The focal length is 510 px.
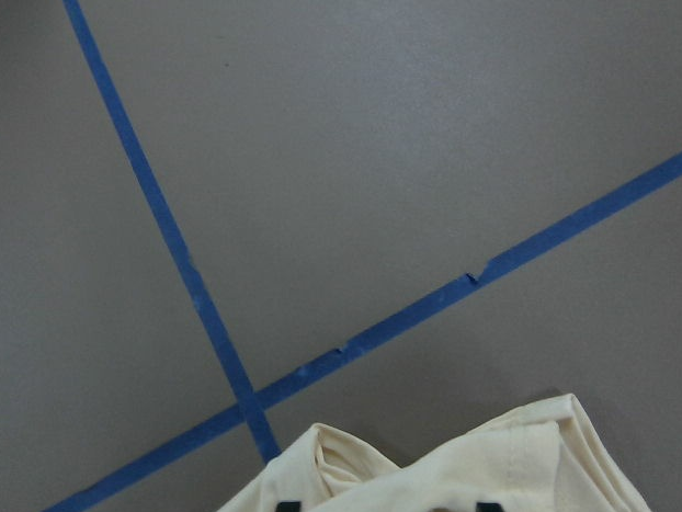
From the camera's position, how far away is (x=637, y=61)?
10.20 inches

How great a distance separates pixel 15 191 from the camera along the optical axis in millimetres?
317

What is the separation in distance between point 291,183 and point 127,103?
124 mm

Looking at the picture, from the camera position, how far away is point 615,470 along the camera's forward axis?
0.708ft

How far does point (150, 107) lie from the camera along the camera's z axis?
31.2 cm

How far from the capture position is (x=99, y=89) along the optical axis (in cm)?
32.4

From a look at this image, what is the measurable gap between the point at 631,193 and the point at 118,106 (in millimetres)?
295

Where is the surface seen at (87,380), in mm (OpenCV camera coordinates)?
(-138, 68, 277)

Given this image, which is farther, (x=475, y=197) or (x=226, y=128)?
(x=226, y=128)

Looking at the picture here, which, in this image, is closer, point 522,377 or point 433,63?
point 522,377

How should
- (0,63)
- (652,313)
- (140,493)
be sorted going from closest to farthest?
(652,313) → (140,493) → (0,63)

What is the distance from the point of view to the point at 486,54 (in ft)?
0.906

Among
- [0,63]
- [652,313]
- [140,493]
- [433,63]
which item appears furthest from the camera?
[0,63]

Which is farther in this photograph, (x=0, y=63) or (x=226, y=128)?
(x=0, y=63)

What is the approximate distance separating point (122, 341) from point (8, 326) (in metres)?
0.076

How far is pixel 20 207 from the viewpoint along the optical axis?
1.029ft

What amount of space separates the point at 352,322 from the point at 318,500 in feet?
0.269

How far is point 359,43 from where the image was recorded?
11.57 inches

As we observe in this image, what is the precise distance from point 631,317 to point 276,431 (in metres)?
0.175

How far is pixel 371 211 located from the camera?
26.8 cm

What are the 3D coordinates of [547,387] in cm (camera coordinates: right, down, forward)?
(9.4, 6.0, 23.1)

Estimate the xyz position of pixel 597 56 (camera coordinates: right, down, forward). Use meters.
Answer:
(0.134, -0.105, 0.264)

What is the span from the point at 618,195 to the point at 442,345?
11.3cm
